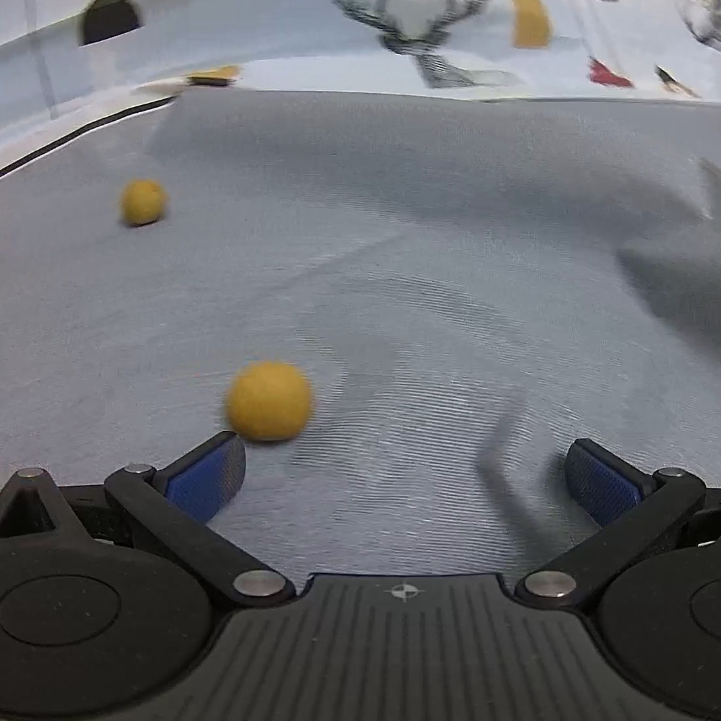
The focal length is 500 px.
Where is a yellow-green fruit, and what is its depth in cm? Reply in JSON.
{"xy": [269, 398], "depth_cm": 14.7}
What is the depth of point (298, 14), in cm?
39.0
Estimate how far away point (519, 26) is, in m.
0.49
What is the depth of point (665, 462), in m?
0.15
